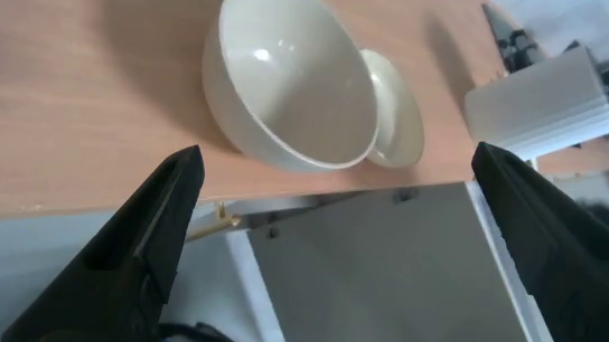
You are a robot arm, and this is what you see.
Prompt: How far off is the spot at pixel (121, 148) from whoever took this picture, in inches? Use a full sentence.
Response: From the lens, the spot at pixel (121, 148) is about 7.9 in away.

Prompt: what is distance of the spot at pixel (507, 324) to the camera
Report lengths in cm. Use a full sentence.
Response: The distance between the lens and the spot at pixel (507, 324) is 58.0 cm.

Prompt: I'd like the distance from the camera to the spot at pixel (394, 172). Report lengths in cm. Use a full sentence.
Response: The camera sees the spot at pixel (394, 172) at a depth of 40.2 cm.

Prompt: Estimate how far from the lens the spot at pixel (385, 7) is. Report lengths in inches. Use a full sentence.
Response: The estimated depth of the spot at pixel (385, 7) from the camera is 21.3 in.

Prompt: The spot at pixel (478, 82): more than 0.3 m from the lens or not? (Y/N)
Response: Y

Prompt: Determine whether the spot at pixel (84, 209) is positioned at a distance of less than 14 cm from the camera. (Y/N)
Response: N

